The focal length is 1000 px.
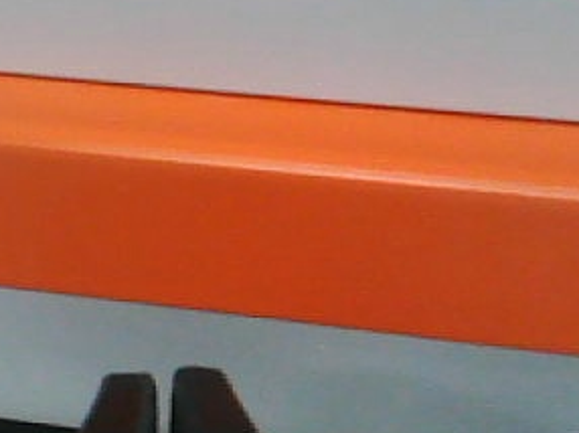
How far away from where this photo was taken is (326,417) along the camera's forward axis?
0.171 meters

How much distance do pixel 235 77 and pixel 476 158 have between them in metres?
0.036

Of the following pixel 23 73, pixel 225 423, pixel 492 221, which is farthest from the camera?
pixel 23 73

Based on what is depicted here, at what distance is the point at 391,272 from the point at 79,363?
0.201 ft

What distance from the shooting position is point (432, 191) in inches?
5.18

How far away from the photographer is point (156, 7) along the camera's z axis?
0.484 ft

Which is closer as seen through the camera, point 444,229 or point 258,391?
point 444,229

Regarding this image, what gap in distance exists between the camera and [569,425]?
0.169m

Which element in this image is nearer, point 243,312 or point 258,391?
point 243,312

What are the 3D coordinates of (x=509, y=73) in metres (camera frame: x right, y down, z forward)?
(0.031, -0.020, 0.148)

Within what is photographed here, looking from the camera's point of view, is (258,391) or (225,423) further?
(258,391)

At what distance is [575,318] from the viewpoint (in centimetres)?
13.6

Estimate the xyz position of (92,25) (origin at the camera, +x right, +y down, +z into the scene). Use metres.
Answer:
(-0.030, -0.029, 0.149)

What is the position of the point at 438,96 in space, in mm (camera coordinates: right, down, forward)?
(21, -17, 148)

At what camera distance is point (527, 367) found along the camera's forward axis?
162 mm

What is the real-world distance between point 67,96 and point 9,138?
15 millimetres

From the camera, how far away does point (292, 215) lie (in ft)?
0.439

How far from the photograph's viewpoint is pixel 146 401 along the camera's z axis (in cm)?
10.5

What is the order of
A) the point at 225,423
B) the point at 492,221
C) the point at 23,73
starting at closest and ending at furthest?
the point at 225,423 < the point at 492,221 < the point at 23,73

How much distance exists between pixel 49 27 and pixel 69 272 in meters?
0.039

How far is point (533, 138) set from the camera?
0.471ft

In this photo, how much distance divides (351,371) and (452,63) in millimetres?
53

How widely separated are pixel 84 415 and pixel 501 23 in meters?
0.095
